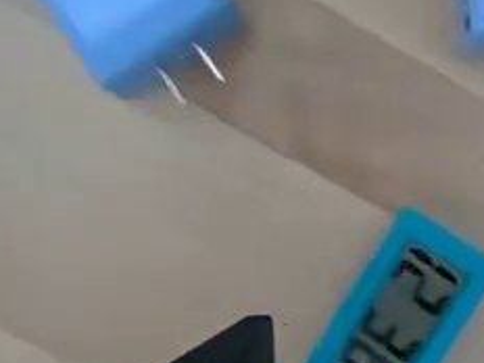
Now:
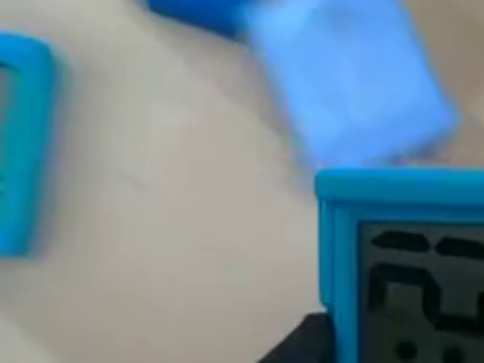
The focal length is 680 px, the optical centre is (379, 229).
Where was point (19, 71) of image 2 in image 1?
out of view
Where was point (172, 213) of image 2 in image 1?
out of view
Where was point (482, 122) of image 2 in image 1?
out of view
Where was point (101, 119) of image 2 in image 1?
out of view
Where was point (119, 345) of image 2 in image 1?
out of view
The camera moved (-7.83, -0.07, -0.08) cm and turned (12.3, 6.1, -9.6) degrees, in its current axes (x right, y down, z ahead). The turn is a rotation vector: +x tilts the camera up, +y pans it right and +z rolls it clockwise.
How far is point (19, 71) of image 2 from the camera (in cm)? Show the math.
Match in image 1: out of view, so can't triangulate
Estimated depth ≈ 19.2 cm
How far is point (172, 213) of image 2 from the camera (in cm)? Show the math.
Match in image 1: out of view, so can't triangulate
Estimated depth ≈ 20.5 cm
